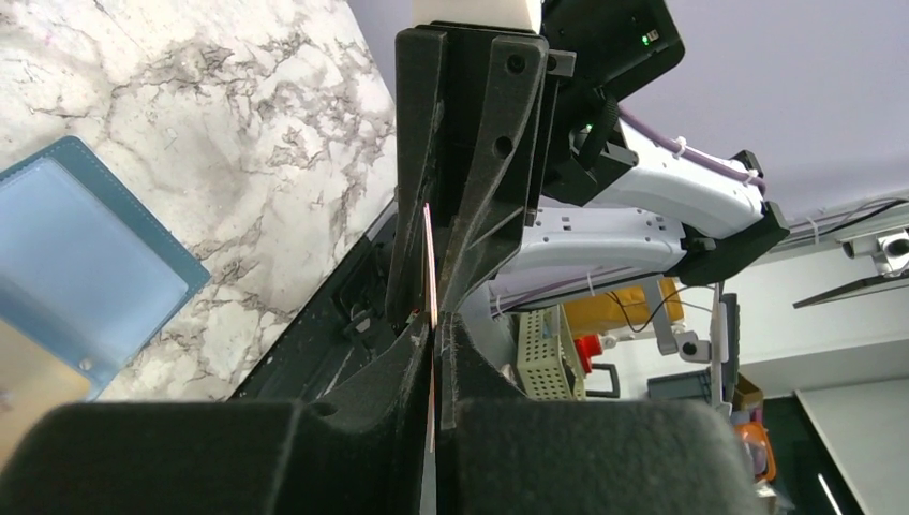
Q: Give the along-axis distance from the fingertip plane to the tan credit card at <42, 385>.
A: about 1.2 centimeters
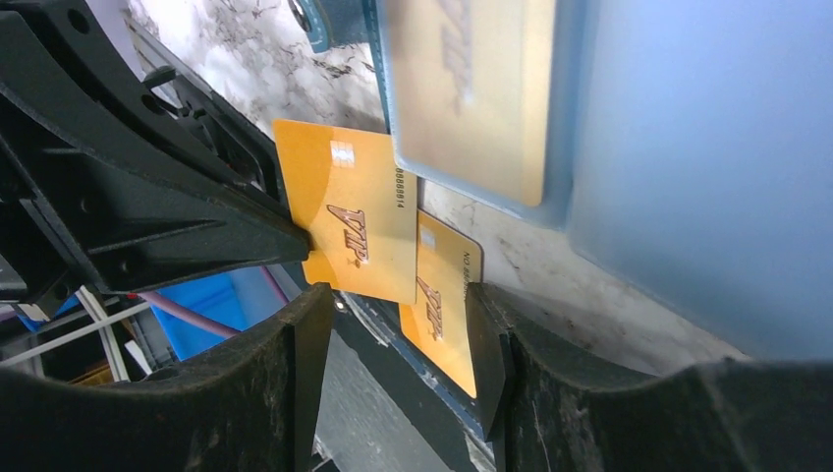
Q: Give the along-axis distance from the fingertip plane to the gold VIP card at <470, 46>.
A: about 1.5 centimeters
